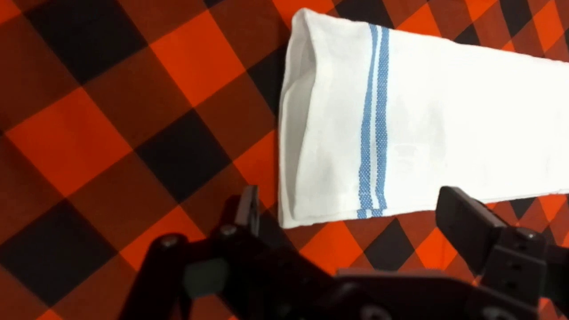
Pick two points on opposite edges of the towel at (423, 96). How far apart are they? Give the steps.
Physical span ≈ 13.5 cm
Endpoints: (423, 35), (423, 210)
Span in pixels = 210 - 35 = 175 px
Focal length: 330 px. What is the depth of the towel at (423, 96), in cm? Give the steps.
Depth = focal length * physical span / span in pixels = 330 * 13.5 / 175 = 25.5 cm
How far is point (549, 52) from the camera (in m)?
0.326
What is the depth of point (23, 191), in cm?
15.5
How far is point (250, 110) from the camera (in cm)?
19.8
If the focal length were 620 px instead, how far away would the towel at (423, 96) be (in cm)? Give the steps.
Depth = focal length * physical span / span in pixels = 620 * 13.5 / 175 = 47.8 cm
